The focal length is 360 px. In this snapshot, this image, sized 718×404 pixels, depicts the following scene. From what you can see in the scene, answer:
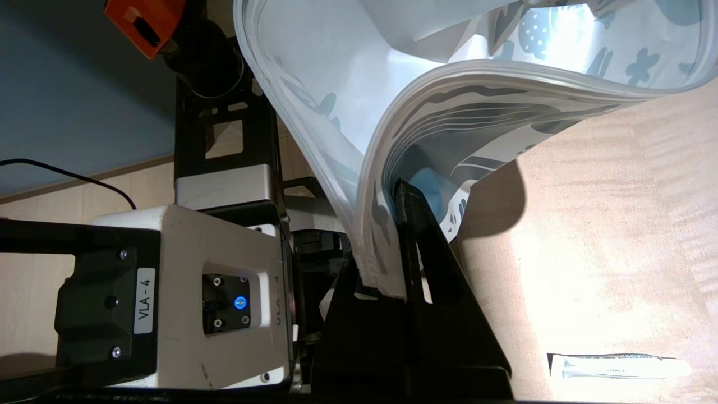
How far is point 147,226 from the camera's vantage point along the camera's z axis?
0.250m

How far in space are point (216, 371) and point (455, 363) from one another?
0.929 feet

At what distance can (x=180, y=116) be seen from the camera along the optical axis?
55.8cm

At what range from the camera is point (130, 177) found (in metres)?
1.320

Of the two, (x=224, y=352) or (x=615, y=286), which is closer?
(x=615, y=286)

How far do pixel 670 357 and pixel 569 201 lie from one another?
0.368 ft

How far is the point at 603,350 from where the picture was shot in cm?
23.1

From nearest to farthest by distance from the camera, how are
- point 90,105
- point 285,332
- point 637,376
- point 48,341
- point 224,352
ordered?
point 637,376 < point 224,352 < point 285,332 < point 90,105 < point 48,341

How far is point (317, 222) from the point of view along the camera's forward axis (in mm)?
852

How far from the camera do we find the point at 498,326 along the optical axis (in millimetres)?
252

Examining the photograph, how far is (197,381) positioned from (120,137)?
3.639 ft

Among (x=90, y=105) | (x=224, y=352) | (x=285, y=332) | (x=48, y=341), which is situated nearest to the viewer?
(x=224, y=352)

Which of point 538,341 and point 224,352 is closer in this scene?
point 538,341

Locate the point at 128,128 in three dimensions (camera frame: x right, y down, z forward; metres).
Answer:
(-0.689, -0.221, 1.072)

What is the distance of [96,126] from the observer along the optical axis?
103.5cm

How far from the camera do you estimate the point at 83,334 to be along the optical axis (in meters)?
0.220

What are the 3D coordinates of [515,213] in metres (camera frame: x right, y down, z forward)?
(0.114, 0.008, 0.265)

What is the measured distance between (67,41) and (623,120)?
38.41 inches

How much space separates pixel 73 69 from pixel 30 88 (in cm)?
13.2

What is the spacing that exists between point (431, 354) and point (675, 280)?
10.01 inches

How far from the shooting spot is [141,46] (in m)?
0.415

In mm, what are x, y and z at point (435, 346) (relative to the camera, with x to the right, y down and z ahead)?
(14, 28, 70)
